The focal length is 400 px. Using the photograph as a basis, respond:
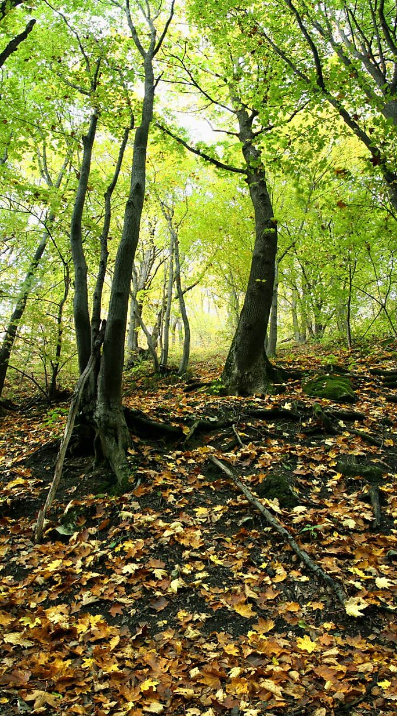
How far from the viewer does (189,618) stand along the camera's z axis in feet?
11.7

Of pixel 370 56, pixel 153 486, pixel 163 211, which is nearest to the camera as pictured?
pixel 153 486

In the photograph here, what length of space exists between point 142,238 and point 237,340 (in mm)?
12571

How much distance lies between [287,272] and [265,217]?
11.4 meters

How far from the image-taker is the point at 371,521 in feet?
14.7

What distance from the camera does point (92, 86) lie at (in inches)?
324

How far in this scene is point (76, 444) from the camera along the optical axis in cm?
639

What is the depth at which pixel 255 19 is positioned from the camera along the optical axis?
27.2 feet

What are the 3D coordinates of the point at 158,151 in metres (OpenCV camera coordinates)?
(-1.27, -6.59, 13.41)

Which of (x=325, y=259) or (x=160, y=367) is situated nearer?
(x=325, y=259)

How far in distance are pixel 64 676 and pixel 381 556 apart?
309 cm

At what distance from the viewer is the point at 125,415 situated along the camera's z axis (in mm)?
6722

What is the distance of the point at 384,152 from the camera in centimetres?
617

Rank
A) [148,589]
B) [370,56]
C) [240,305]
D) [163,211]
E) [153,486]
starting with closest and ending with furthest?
[148,589] < [153,486] < [370,56] < [163,211] < [240,305]

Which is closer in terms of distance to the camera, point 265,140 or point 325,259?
point 265,140

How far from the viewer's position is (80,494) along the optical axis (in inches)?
217

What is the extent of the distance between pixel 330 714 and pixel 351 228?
10166 millimetres

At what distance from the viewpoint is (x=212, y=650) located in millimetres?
3204

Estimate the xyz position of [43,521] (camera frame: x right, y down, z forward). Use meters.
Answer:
(-1.91, 2.04, 4.95)

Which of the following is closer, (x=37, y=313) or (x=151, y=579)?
(x=151, y=579)

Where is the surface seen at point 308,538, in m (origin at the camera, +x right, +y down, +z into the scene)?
(1.22, 2.01, 4.34)

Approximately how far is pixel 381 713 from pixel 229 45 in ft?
36.3

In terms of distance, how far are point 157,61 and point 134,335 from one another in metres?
11.0
